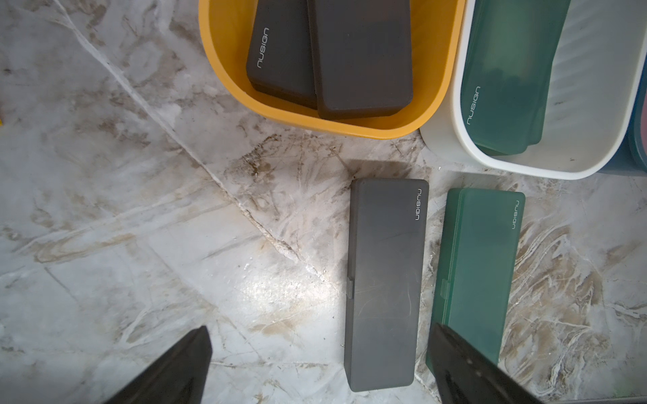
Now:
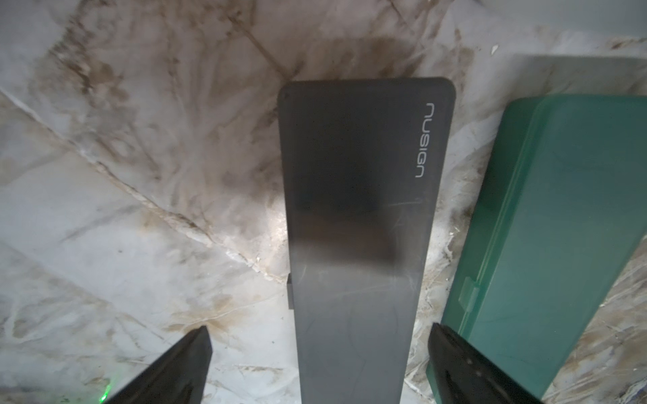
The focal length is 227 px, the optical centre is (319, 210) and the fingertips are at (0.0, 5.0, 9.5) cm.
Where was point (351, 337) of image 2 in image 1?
[385, 323]
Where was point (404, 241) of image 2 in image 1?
[413, 254]
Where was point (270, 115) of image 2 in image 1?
[342, 189]
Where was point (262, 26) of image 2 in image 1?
[344, 153]
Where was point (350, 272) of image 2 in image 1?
[385, 272]
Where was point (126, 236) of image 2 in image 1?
[246, 255]
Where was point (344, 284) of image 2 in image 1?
[383, 279]
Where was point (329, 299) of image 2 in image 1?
[374, 290]
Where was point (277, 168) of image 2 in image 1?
[342, 216]
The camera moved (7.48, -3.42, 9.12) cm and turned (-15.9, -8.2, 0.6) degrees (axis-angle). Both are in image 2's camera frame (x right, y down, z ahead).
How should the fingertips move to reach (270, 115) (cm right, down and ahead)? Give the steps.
Match in image 1: (342, 189)
Lens distortion: small
With the camera's turn undone = (342, 189) rotated by (15.9, 8.2, -0.6) degrees = (378, 120)
Disparity in x = 378 − 270 = 108 px
Pixels from centre = 378 − 319 = 59 px
Depth = (focal length × move right − pixels from centre × move ahead) / disparity = (227 × 7.48 − 59 × 9.12) / 108 = (1697.96 − 538.08) / 108 = 1159.88 / 108 = 10.7 cm
Right of the camera ≈ -2.3 cm
Down from the camera ≈ -4.2 cm
From the fingertips = (right, down, depth) − fingertips = (-2.3, -4.2, 10.7) − (0.0, 5.0, 9.5) = (-2.3, -9.2, 1.2) cm
Is that point where the fingertips would close? no
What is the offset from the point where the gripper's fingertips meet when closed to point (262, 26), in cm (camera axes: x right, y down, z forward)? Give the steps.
Match in image 1: (344, 153)
Lens distortion: small
With the camera's turn undone = (344, 153) rotated by (15.9, 8.2, -0.6) degrees = (382, 75)
Disparity in x = 382 − 262 = 120 px
Pixels from centre = 382 − 319 = 63 px
Depth = (focal length × move right − pixels from centre × move ahead) / disparity = (227 × 7.48 − 63 × 9.12) / 120 = (1697.96 − 574.56) / 120 = 1123.4 / 120 = 9.4 cm
Right of the camera ≈ -2.4 cm
Down from the camera ≈ -7.2 cm
From the fingertips = (right, down, depth) − fingertips = (-2.4, -7.2, 9.4) − (0.0, 5.0, 9.5) = (-2.4, -12.2, -0.1) cm
Is that point where the fingertips would close? no
